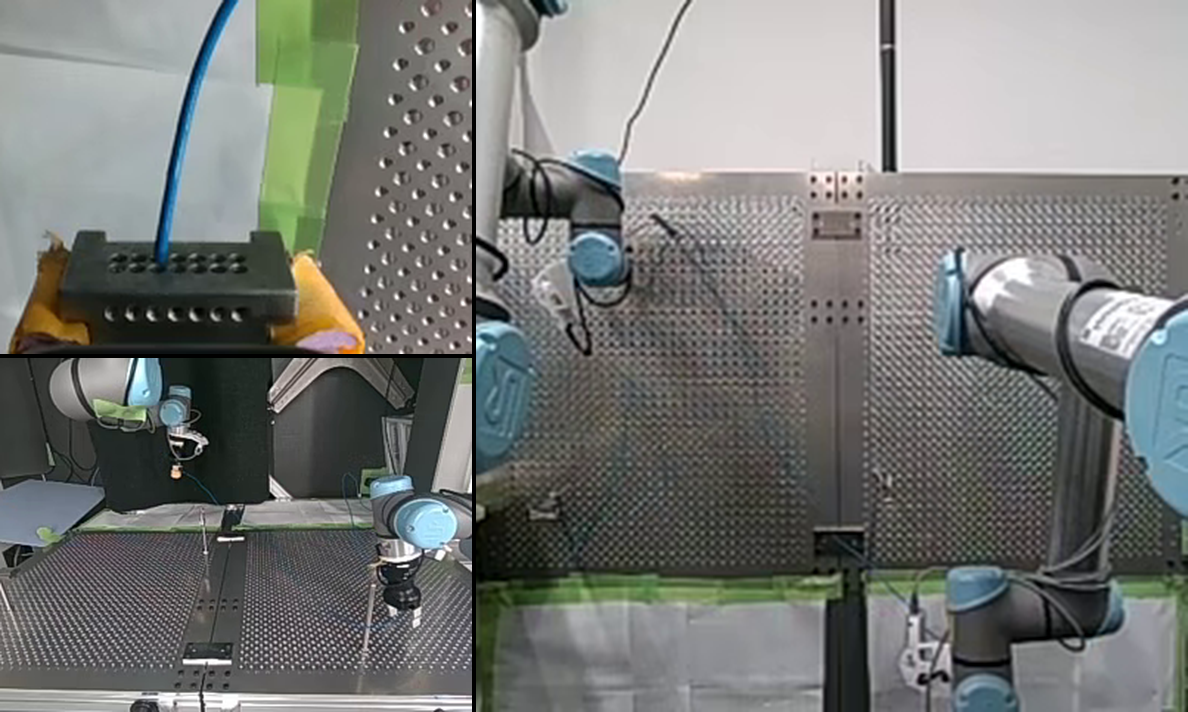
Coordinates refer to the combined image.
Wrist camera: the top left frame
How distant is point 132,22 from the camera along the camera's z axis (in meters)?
0.355

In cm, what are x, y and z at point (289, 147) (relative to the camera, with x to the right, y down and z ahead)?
(3.1, -1.7, 38.4)

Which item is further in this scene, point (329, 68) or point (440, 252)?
point (440, 252)

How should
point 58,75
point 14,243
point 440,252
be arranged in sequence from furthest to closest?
point 14,243
point 440,252
point 58,75

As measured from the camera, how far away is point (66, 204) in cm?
44.7

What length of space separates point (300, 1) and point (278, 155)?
0.092m

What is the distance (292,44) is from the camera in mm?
350

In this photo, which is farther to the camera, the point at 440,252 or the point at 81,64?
the point at 440,252

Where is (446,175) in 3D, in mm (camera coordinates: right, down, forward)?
(117, 0, 383)

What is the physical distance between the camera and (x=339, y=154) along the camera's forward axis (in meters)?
0.383

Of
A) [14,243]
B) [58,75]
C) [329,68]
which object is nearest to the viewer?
[329,68]

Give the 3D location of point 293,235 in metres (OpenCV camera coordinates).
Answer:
(0.036, 0.036, 0.419)

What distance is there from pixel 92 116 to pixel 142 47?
60 mm

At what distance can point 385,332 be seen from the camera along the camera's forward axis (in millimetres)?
455

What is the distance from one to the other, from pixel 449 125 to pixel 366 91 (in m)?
0.048

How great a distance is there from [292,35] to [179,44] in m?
0.060

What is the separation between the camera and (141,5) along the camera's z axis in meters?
0.349

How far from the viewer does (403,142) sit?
37.8 cm

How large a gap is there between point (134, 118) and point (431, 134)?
168mm

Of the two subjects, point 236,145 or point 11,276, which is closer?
point 236,145

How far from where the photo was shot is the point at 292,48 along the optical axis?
0.351m

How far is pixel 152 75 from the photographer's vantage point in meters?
0.372

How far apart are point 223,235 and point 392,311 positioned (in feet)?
0.397
